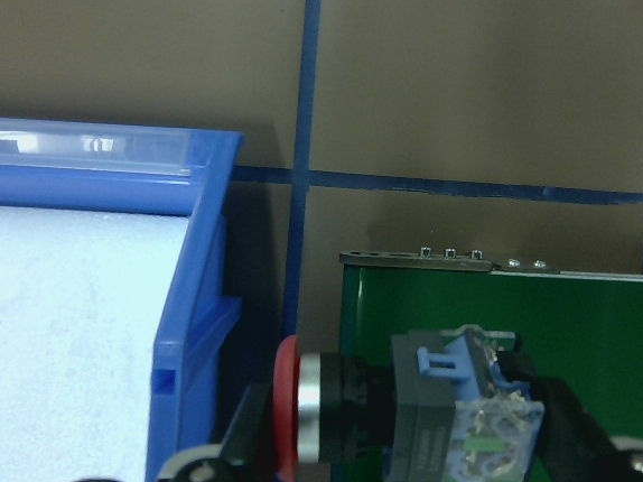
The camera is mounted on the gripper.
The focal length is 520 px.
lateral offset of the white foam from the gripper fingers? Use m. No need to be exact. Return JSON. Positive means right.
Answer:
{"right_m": -0.18}
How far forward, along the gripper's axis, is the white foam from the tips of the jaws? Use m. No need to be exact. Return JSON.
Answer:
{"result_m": 0.15}
